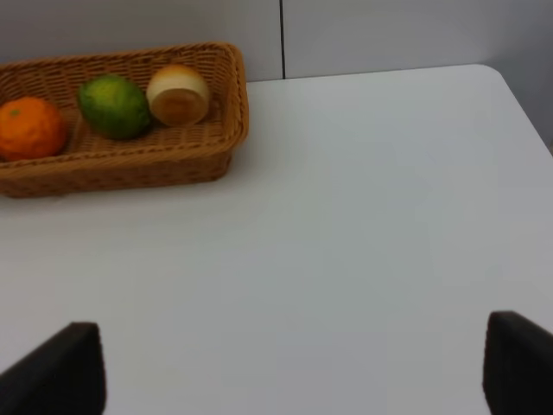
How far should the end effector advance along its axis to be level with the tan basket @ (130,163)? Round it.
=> 37 cm
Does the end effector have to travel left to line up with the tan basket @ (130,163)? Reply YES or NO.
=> YES
